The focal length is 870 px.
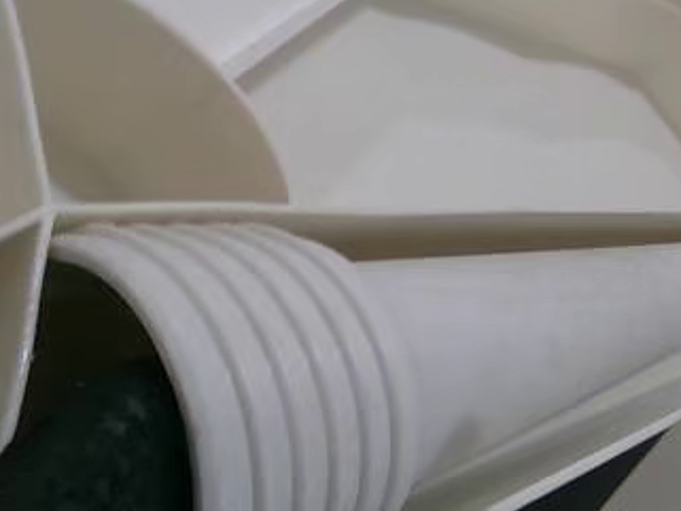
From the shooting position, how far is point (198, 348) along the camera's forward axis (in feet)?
0.26

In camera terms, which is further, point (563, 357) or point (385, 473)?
point (563, 357)

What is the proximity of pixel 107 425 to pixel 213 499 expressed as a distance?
12 millimetres

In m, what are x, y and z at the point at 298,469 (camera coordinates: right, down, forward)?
(-0.004, 0.021, 0.084)

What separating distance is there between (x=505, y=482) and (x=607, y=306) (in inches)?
1.34

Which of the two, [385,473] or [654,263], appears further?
[654,263]

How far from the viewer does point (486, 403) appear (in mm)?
121

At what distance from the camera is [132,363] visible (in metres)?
0.08

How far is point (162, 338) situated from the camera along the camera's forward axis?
0.258 ft

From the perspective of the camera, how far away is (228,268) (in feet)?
0.28

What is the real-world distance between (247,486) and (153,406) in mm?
12

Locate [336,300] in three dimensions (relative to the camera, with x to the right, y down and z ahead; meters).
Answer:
(0.000, 0.005, 0.091)

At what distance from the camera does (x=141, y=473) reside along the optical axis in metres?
0.07

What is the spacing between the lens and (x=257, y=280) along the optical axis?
0.287 ft

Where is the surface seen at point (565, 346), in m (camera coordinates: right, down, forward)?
(0.035, 0.014, 0.133)

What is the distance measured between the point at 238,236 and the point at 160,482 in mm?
28

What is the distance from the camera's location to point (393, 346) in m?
0.09

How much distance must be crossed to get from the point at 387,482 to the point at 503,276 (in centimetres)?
4.1

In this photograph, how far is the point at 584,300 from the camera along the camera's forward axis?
0.14m
